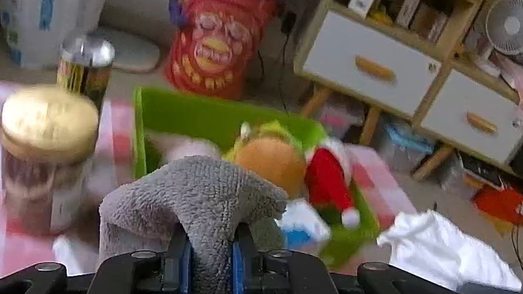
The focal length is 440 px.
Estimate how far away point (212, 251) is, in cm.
12.4
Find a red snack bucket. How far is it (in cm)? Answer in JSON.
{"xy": [210, 53], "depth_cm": 120.3}
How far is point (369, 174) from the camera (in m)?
0.64
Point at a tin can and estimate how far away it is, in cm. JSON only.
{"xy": [86, 58], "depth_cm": 38.7}
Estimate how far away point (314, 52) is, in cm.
112.5
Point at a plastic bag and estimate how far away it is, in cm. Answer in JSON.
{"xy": [430, 247], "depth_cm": 22.1}
